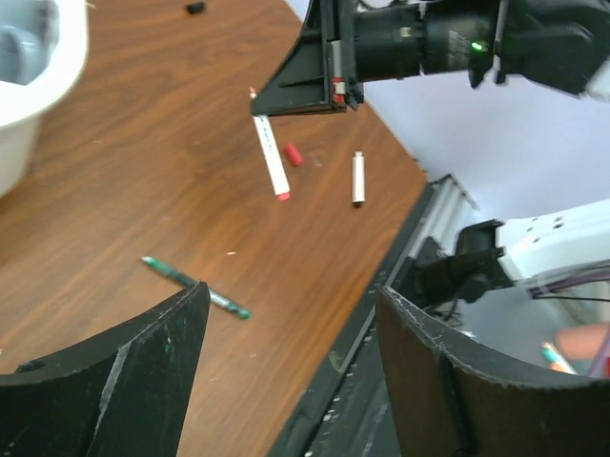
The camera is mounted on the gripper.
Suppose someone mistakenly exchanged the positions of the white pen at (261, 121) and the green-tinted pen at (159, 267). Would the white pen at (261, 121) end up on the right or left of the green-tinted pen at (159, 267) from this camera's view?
left
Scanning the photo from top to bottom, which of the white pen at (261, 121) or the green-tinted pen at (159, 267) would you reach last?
the green-tinted pen
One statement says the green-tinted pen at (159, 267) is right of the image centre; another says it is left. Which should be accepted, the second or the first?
the second
